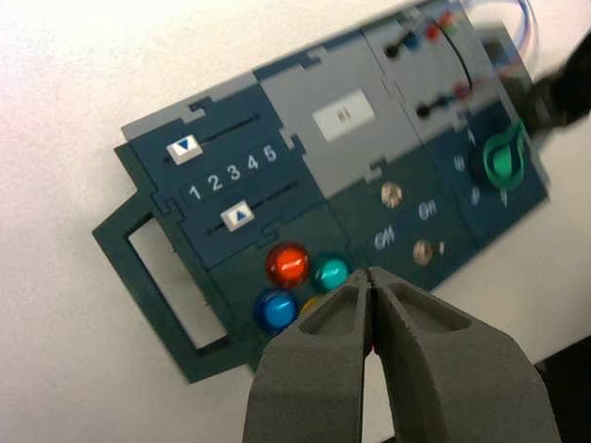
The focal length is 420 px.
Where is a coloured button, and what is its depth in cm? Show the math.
Pixel: (287, 265)
Edge pixels: (268, 275), (308, 255)
Size in the image = √((308 − 268)² + (275 − 255)²) = 45 px
True size ≈ 3.1 cm
Depth = focal length × true size ÷ size in the image = 420 × 3.1 ÷ 45 = 28.9 cm
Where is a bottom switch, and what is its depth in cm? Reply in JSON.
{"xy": [422, 252], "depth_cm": 34.2}
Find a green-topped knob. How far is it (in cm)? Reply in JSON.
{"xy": [503, 161], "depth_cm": 36.2}
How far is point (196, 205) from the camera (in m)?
0.28
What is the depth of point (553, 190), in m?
0.52
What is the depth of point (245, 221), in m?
0.29
